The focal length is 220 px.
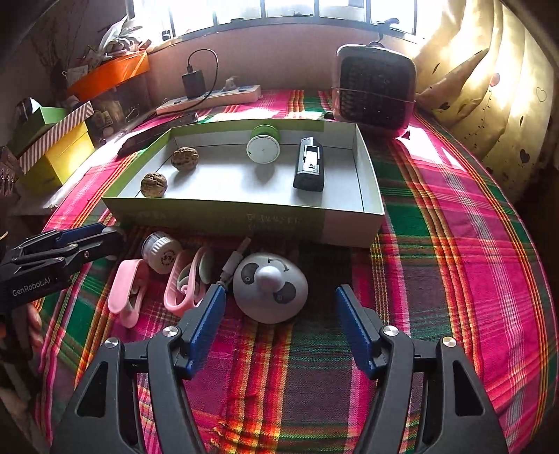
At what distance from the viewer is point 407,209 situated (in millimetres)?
170

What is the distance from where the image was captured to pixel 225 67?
0.455 meters

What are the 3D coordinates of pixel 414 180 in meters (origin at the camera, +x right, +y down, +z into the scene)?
(0.152, -0.060, 0.199)

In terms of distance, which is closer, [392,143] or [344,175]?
[344,175]

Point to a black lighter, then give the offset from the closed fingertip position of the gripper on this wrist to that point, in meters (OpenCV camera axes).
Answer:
(309, 168), offset (0.026, -0.093, 0.048)

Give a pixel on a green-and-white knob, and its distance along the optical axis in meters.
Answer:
(263,147), 0.203 meters

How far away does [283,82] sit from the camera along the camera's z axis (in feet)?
1.557

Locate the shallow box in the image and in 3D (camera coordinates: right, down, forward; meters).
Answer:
(370,217), at (0.056, -0.010, 0.122)

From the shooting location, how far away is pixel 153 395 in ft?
0.134

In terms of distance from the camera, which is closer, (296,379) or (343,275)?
(296,379)

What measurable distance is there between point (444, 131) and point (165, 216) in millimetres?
525

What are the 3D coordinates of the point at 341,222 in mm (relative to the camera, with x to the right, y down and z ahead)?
(39, -7, 129)

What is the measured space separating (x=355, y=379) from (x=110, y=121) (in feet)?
2.371

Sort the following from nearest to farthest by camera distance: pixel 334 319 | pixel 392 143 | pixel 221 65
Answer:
pixel 334 319 < pixel 392 143 < pixel 221 65

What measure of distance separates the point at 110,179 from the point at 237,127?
0.214m

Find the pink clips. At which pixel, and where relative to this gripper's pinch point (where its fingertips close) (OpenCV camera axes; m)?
(185, 283), offset (-0.059, -0.006, -0.005)

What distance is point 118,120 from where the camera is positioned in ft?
1.356

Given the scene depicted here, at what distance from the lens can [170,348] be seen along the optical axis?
0.064 m

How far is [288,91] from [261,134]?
0.344m

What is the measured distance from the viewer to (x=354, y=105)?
240mm

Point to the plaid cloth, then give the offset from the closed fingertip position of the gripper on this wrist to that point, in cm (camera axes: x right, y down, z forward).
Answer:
(454, 244), offset (15.5, -2.7, 1.3)

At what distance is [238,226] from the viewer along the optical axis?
0.148 meters
